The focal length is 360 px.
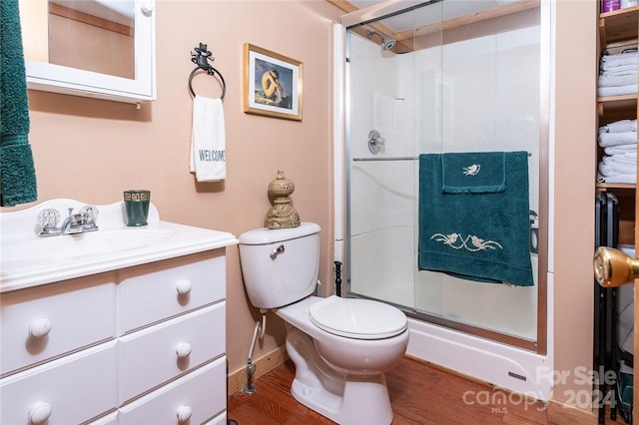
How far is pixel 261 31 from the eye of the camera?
5.82ft

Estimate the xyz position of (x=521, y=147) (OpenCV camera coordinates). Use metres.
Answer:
(1.06, -0.34, 1.91)

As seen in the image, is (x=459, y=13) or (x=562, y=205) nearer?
(x=562, y=205)

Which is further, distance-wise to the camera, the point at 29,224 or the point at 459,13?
the point at 459,13

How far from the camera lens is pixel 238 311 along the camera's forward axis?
68.4 inches

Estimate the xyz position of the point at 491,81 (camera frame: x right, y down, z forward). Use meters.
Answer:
(1.00, -0.76, 2.10)

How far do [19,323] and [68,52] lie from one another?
83 cm

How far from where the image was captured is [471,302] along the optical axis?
2055 millimetres

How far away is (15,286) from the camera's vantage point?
0.69 m

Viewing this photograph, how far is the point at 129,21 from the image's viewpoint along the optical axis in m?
1.22

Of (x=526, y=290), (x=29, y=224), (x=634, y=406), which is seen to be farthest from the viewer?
(x=526, y=290)

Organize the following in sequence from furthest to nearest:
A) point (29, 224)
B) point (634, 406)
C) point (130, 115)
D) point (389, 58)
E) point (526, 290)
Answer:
point (389, 58), point (526, 290), point (130, 115), point (29, 224), point (634, 406)

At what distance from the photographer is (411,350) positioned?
206cm

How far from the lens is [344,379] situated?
5.31 feet

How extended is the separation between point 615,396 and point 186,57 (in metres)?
2.27

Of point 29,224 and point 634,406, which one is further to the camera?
point 29,224

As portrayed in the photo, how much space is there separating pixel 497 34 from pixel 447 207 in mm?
1107

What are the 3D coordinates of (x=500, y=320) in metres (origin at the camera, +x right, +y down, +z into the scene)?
(0.95, 0.57, 1.90)

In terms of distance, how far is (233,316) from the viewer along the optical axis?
171 cm

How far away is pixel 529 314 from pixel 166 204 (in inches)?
68.5

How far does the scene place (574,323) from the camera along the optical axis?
4.93 ft

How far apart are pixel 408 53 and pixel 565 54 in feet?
3.18

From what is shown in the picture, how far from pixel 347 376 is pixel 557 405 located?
89 cm
